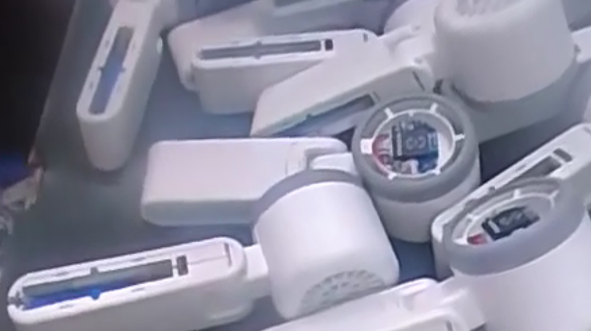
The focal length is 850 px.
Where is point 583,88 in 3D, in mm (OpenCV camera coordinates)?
(148, -40, 441)

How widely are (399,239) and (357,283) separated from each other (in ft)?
0.191

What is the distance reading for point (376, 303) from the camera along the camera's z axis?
1.224 ft

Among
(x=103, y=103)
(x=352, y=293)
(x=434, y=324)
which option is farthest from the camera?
(x=103, y=103)

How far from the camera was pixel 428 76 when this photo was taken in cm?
40.7

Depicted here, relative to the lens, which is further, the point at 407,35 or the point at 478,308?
the point at 407,35

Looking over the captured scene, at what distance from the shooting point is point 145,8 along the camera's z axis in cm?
47.3

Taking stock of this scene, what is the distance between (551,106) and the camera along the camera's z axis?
43.6cm

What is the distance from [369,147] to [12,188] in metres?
0.517

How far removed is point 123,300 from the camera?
365mm

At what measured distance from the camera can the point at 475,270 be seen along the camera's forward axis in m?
0.344

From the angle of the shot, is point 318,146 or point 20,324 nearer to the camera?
point 20,324

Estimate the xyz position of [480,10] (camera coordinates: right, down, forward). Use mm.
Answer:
(87, -73, 402)

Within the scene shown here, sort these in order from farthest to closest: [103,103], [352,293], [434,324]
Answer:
[103,103] > [352,293] > [434,324]

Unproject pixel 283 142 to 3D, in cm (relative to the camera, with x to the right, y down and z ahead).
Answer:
(-0.6, -1.2, 43.5)

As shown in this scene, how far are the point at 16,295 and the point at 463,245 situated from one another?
0.638 ft

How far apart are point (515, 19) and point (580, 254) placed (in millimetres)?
116

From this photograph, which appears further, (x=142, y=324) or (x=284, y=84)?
(x=284, y=84)

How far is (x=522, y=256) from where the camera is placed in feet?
1.088

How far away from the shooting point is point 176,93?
50.7cm

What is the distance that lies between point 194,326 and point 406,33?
17.7 centimetres

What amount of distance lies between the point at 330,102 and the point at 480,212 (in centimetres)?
10.2

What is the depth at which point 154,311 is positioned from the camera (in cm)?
37.2
